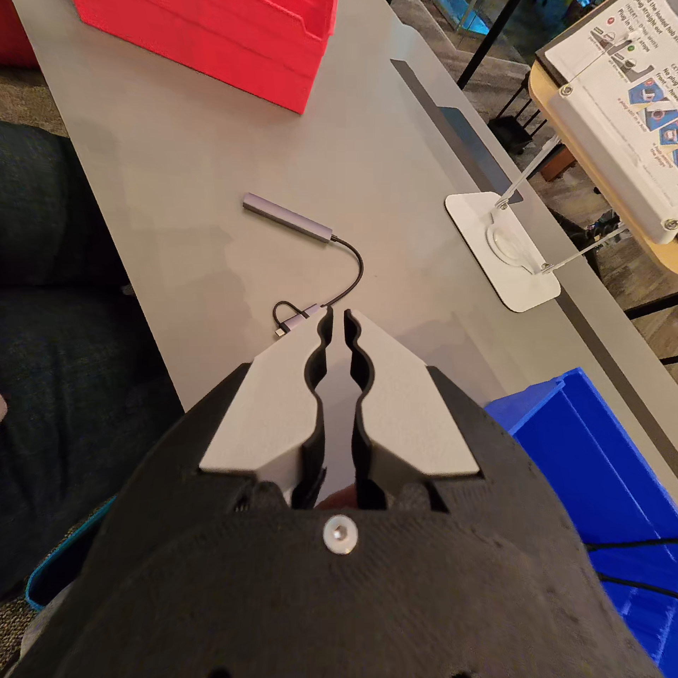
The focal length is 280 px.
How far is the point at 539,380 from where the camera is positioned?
401 millimetres

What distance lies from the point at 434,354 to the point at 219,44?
45.5 centimetres

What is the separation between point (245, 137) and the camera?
363 mm

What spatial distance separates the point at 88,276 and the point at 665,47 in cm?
69.3

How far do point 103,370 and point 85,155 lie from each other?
0.689ft

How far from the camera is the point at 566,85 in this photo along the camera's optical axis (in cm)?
32.7

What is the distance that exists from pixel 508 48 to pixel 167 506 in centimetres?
496.7

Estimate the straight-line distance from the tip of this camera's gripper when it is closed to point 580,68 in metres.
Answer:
0.451

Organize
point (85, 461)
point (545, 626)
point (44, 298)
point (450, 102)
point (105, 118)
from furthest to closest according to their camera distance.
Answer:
point (450, 102) → point (105, 118) → point (44, 298) → point (85, 461) → point (545, 626)

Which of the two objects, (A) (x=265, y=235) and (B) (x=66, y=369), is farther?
(A) (x=265, y=235)

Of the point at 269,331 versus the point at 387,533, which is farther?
the point at 269,331

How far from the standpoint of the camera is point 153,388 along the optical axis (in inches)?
11.69

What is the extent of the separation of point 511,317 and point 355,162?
0.331m

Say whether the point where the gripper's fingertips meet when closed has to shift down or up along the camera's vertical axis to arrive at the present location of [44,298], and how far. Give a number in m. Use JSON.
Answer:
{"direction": "up", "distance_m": 0.024}

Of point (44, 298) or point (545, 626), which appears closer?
point (545, 626)

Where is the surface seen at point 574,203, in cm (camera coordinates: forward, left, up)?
(237.3, -196.0, 112.7)

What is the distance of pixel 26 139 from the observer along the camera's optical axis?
11.65 inches

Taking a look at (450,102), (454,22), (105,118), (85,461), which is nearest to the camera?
(85,461)

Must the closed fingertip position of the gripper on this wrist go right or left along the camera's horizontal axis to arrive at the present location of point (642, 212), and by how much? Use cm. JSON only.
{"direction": "right", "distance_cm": 32.9}

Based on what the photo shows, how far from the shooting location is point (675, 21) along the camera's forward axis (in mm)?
308

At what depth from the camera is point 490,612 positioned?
41 millimetres

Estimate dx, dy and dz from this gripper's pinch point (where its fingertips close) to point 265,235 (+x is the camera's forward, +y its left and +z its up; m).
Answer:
(0.169, 0.084, 0.102)

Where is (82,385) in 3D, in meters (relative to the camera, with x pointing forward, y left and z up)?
(0.254, 0.229, -0.041)

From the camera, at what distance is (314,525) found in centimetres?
5.1

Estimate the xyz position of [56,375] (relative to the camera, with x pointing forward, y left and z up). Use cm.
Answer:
(24.3, 24.2, -3.2)

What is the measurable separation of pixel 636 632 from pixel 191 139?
2.106 ft

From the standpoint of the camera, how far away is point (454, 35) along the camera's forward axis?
8.933 feet
